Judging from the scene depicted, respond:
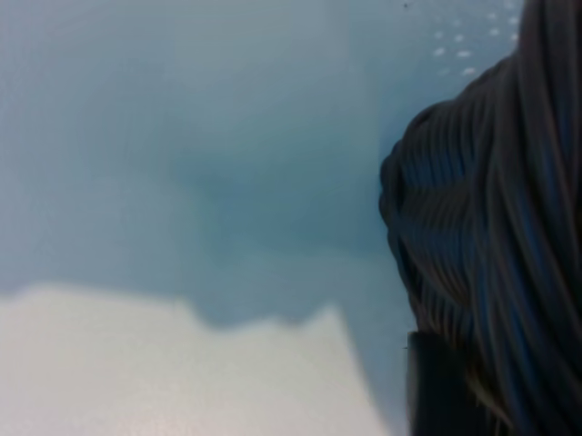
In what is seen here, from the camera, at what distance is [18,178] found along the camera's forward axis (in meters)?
0.095

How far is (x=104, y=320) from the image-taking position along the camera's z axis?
0.106 meters

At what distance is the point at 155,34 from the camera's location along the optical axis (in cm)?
9.9

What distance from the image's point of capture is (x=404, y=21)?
118mm

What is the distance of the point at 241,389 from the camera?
11.8 centimetres

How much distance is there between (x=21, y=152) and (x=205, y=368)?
0.063 metres

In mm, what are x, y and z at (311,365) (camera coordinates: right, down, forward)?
(4, 41, 122)

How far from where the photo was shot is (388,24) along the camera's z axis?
11.7cm

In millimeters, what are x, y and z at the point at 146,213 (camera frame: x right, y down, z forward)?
(-34, 2, 106)

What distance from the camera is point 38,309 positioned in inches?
4.01

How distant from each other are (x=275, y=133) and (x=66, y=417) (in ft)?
0.263

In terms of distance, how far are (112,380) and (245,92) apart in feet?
0.239

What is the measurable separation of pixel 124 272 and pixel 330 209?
0.051 metres

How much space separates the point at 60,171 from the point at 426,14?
0.094 metres

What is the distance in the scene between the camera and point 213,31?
0.336 ft

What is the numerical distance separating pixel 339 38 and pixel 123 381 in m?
0.096

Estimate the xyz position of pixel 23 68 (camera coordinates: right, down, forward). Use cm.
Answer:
(-5.3, -2.7, 9.3)

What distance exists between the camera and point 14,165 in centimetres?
9.4
